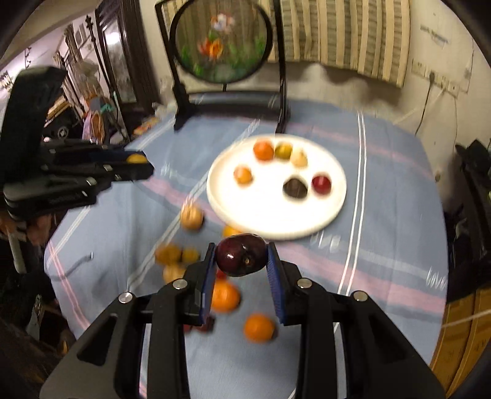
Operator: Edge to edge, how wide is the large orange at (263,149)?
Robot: About 43 millimetres, judging by the image.
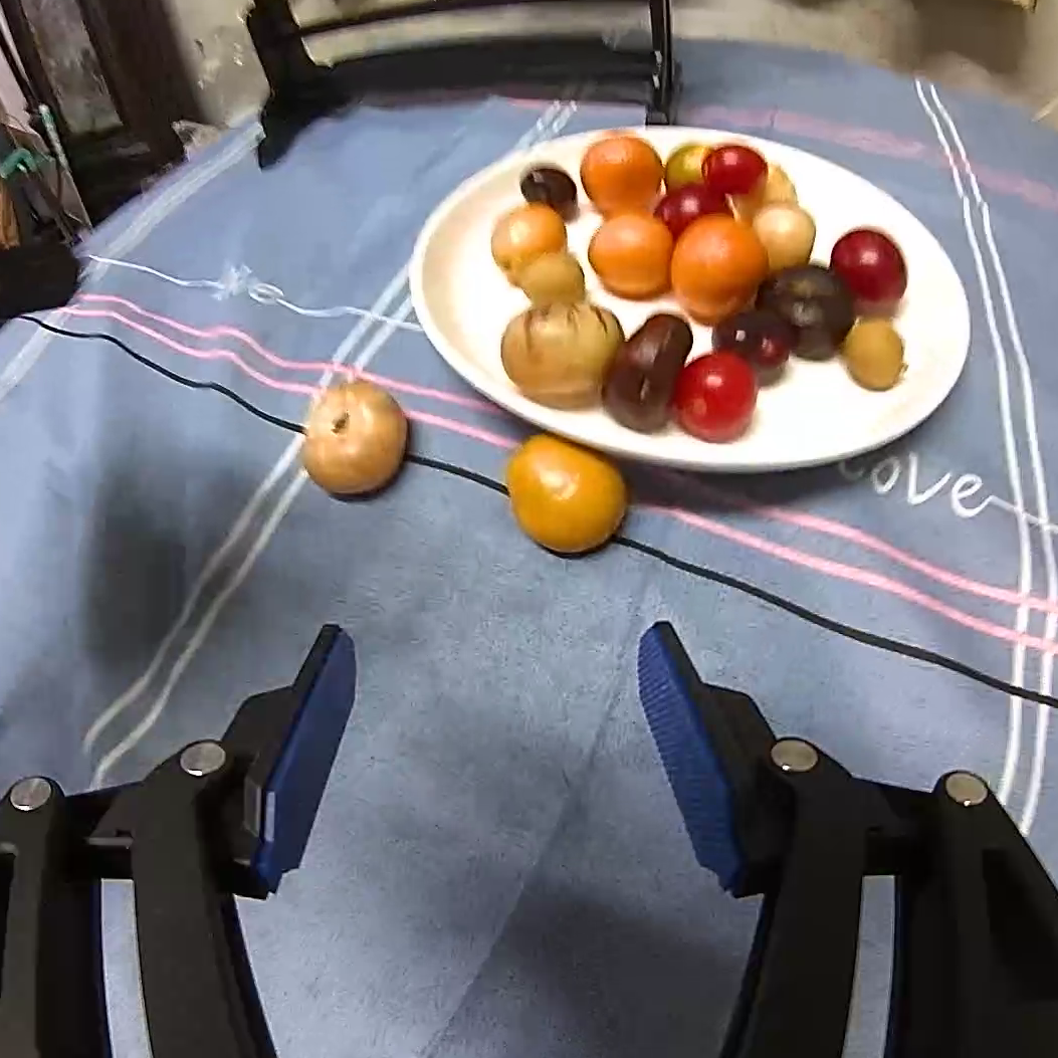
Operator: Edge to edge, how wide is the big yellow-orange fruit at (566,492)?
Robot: About 42 millimetres, judging by the image.
